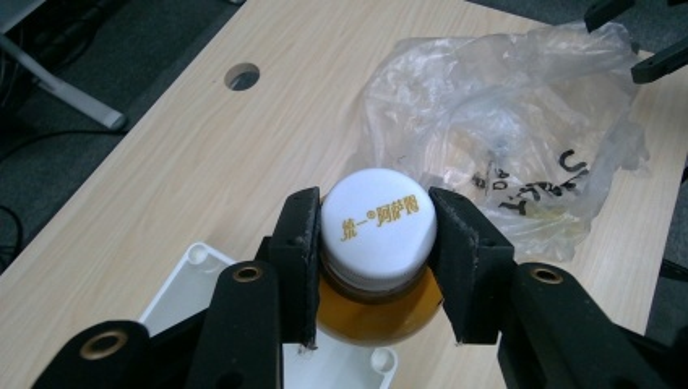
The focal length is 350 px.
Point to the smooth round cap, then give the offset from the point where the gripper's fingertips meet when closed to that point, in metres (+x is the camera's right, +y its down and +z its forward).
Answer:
[378,222], offset (-0.001, 0.000, -0.024)

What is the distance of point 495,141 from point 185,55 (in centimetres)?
148.6

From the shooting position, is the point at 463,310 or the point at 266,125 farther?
the point at 266,125

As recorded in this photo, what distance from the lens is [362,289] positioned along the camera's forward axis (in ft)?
0.298

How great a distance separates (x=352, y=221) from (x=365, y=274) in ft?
0.045

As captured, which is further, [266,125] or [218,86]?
[218,86]

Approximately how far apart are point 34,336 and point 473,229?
1.547 feet

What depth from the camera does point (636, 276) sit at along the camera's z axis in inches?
13.04

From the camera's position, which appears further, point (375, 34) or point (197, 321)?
point (375, 34)

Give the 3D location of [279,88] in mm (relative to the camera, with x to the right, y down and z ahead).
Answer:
(-85, -140, 463)

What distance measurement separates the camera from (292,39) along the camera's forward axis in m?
0.497

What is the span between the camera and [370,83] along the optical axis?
39.0 cm

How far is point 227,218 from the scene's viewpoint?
0.396 m

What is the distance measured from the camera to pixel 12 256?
3.891 ft

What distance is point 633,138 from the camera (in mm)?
313

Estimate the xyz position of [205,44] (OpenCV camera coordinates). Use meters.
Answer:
(-0.597, -0.646, 1.506)

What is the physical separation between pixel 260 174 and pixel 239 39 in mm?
228

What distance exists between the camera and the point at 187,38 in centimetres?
153.2
